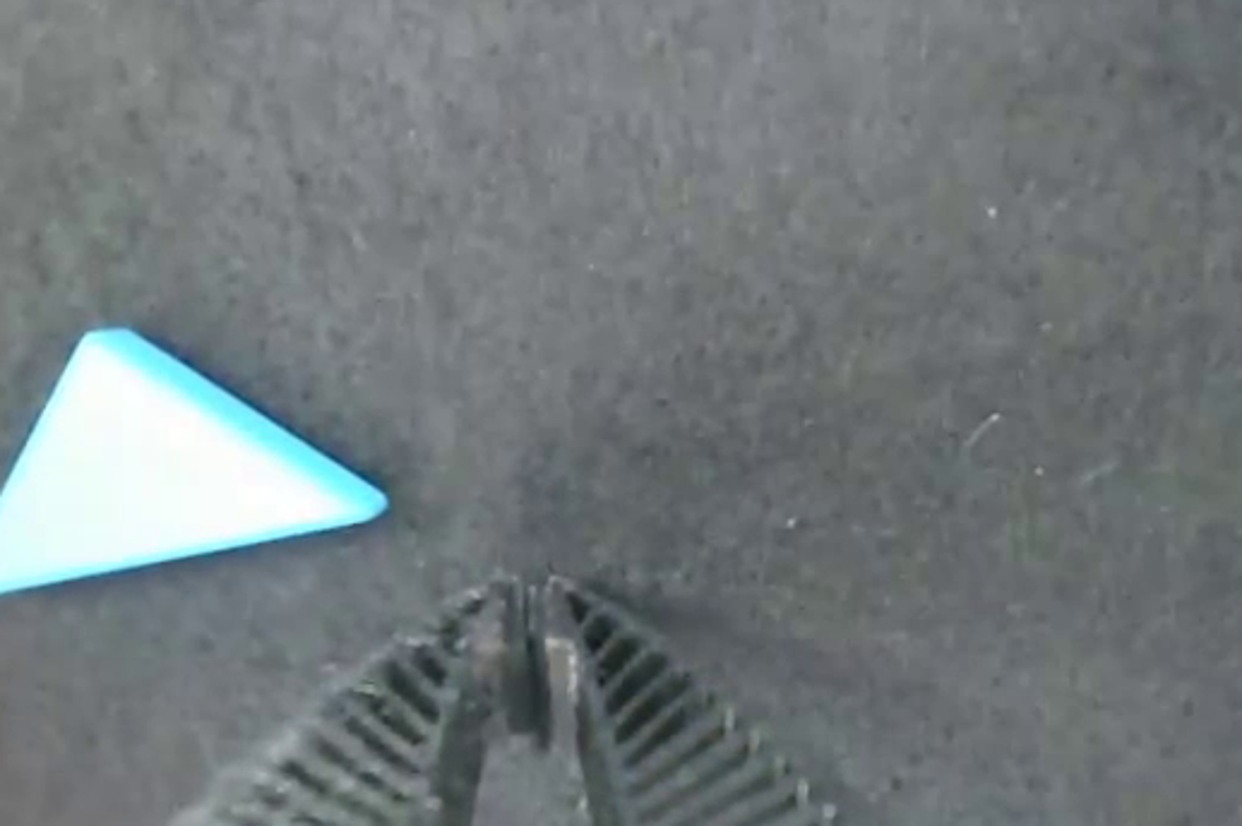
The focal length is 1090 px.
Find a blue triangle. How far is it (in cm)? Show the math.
Location: (157, 471)
Opposite edges: (126, 329), (171, 560)
Span in the image = sqrt((171 - 126)^2 + (560 - 329)^2) = 235 px
True span: about 2.5 cm
Distance from the camera = focal length * true span / span in the image = 1090 * 2.5 / 235 = 11.6 cm
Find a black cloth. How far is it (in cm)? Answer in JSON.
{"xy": [935, 198], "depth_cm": 11.2}
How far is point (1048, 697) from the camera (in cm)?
12.2
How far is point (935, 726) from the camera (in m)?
0.123
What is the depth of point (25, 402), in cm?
12.1
